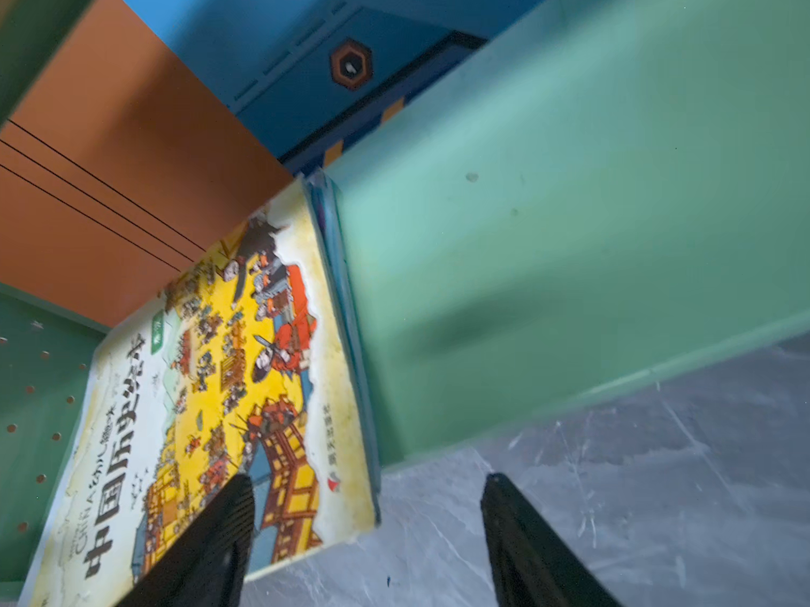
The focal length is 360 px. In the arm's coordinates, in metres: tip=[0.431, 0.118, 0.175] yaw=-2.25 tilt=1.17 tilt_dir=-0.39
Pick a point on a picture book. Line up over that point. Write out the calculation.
Picture book: pixel (226, 386)
Spot straight below the gripper: (430, 508)
Gap right in the picture ≈ -0.108 m
Gap up in the picture ≈ 0.058 m
Picture right, in the arm's axes = (cos(yaw), sin(yaw)) = (cos(-2.25), sin(-2.25)) = (-0.628, -0.778)
Picture up, in the arm's axes = (-sin(yaw), cos(yaw)) = (0.778, -0.628)
Move = gap right · picture right + gap up · picture up = -0.108 · (-0.628, -0.778) + 0.058 · (0.778, -0.628) = (0.113, 0.048) m
Target = tip + move = (0.431, 0.118) + (0.113, 0.048) = (0.544, 0.166) m
Length of the move = √(0.113² + 0.048²) = 0.123 m
Lined up to begin with (within 0.02 m)? 0.123 ≥ 0.02, so no
